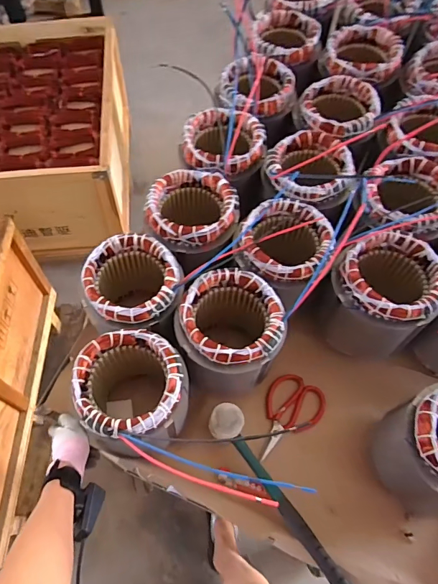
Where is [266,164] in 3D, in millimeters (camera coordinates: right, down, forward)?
(70, -203, 696)

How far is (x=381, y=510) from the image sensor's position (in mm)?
578

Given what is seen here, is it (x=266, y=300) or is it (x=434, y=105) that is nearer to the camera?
(x=266, y=300)

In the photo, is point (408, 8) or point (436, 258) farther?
point (408, 8)

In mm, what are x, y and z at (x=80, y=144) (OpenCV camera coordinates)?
(-484, -495, 1381)

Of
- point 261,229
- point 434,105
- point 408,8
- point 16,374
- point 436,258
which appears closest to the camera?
point 436,258

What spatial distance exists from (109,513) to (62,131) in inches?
50.26

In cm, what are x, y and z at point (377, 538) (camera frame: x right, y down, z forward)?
(22.0, 35.2, 56.2)

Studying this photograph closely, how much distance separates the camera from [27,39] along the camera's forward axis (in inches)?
63.77

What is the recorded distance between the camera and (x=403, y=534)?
21.69 inches

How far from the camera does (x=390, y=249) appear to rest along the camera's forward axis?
0.648m

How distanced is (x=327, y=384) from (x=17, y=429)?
880 millimetres

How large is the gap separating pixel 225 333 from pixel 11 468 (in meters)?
0.808

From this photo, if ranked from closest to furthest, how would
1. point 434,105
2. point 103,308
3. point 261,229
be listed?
point 103,308 → point 261,229 → point 434,105

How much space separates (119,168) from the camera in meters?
1.634

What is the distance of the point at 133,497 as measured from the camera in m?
1.185

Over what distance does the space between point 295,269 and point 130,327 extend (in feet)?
0.820

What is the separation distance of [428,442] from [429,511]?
0.510 ft

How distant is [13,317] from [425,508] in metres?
1.044

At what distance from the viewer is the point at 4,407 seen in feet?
3.270

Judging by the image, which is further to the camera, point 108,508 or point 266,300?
point 108,508

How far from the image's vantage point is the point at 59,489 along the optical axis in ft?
1.457

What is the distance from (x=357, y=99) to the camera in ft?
2.649
